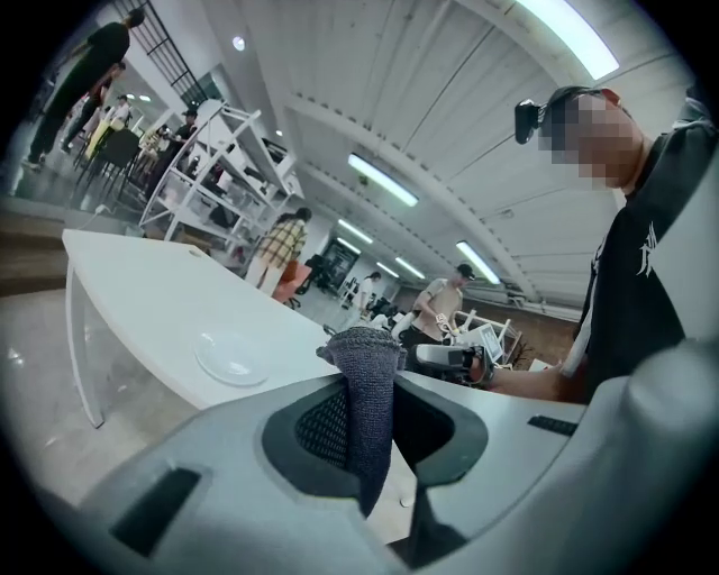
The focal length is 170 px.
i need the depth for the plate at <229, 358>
about 29.2 centimetres
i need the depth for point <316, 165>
about 362.8 centimetres
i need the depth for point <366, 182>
about 268.0 centimetres
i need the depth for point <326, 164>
about 339.7 centimetres
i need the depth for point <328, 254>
about 565.1 centimetres
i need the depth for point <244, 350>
about 34.3 centimetres
